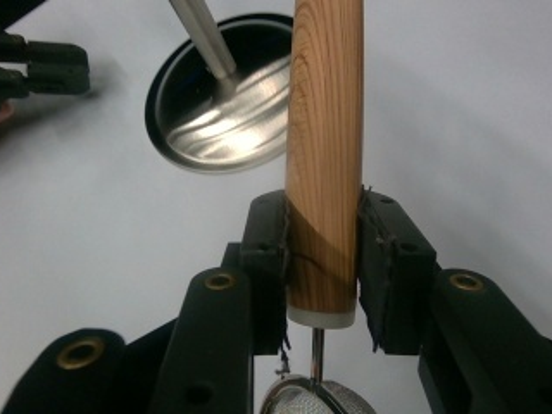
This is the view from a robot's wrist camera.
1. does pixel [30, 140] exceed 40cm in distance from the camera
A: No
B: Yes
A
2. So how far away from us is pixel [328, 249] in this picture?
A: 13.8cm
B: 6.4cm
C: 20.2cm
D: 9.4cm
D
3. Distance from pixel [328, 249] to pixel [495, 42]?
A: 2.3cm
B: 22.3cm
C: 10.4cm
D: 4.9cm
B
4. Compute the norm of the vector from pixel [30, 140] to pixel [232, 130].
A: 18.7cm
B: 37.4cm
C: 74.8cm
A
5. Guess how far pixel [316, 28] is from the lens.
A: 17.5cm
B: 9.6cm
C: 5.3cm
B
